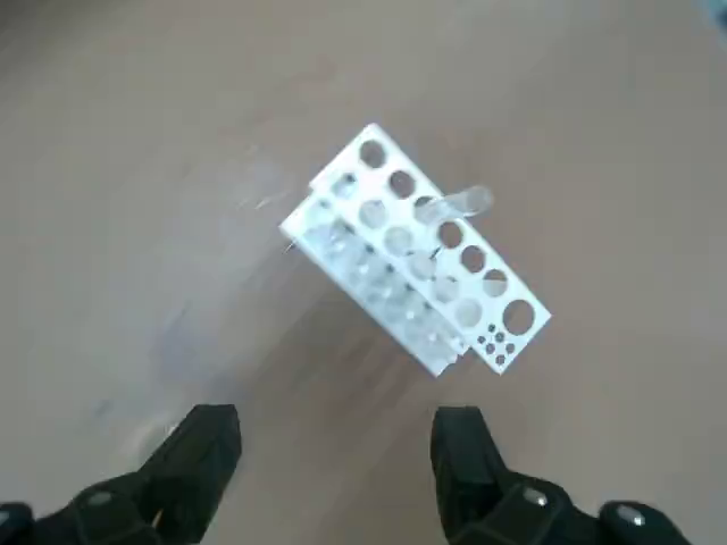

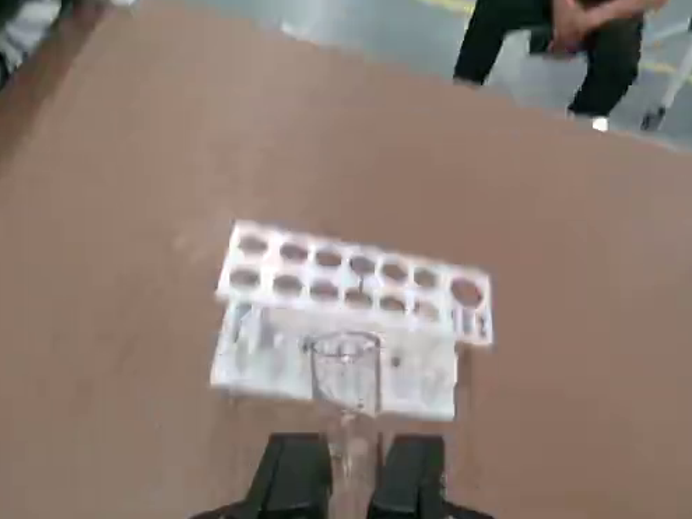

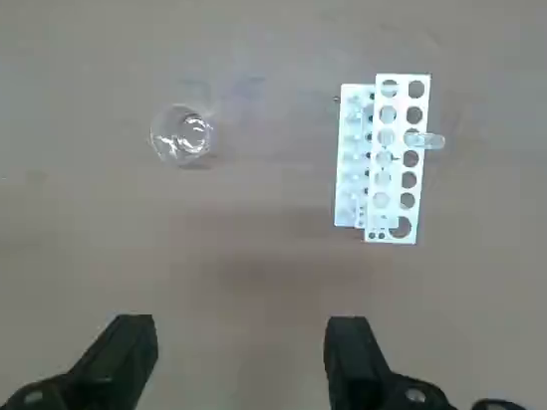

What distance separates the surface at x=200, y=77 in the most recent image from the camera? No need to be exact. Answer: 58 cm
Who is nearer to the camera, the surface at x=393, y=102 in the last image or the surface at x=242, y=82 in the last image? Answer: the surface at x=393, y=102 in the last image
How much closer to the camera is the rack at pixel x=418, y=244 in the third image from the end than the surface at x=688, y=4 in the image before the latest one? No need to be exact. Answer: 299 cm
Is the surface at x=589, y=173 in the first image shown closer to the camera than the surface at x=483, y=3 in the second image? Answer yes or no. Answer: yes
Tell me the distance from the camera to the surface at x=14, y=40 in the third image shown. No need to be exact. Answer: 57 cm
